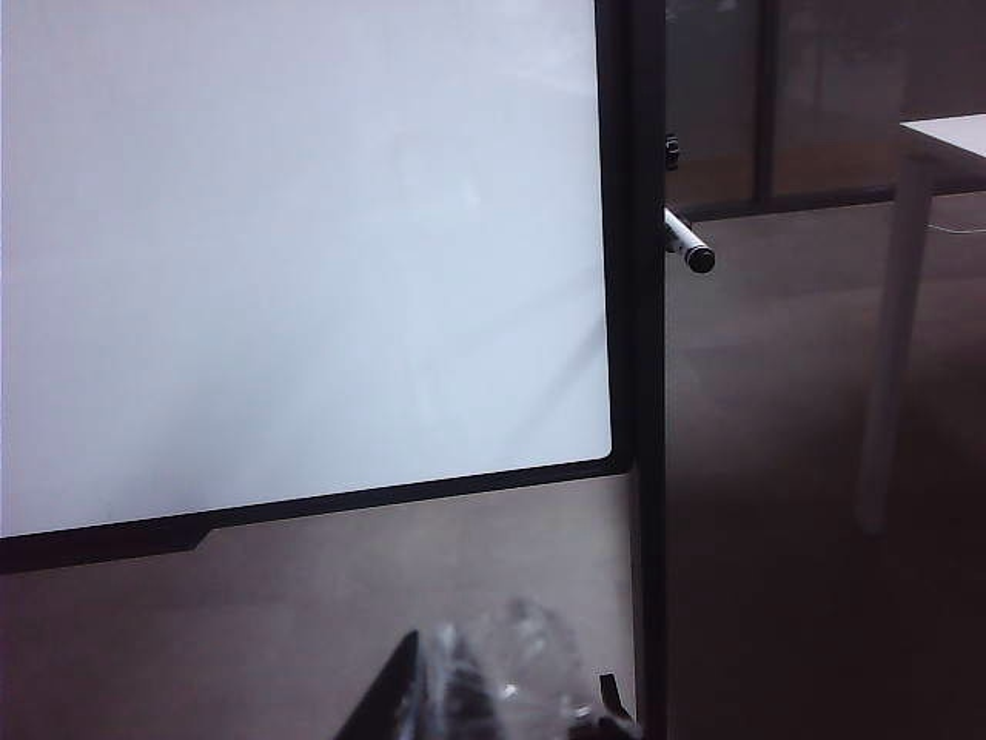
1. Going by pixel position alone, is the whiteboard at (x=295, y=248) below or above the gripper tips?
The whiteboard at (x=295, y=248) appears above the gripper tips in the image.
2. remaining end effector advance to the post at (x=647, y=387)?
About 36 cm.
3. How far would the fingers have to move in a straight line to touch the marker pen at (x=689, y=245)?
It measures 39 cm.
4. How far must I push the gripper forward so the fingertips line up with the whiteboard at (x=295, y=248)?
About 36 cm.
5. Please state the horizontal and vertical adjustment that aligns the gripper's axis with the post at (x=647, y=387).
The gripper should go 11 cm right and 19 cm down.
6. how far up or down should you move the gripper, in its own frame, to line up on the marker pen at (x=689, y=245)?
Go 9 cm down.
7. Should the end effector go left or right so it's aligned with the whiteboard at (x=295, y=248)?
I'm going with left.
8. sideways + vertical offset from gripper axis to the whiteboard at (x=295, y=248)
Shift 13 cm left and 9 cm down.
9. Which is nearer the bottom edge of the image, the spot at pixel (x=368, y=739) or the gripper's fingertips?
The spot at pixel (x=368, y=739) is nearer the bottom of the image than the gripper's fingertips.
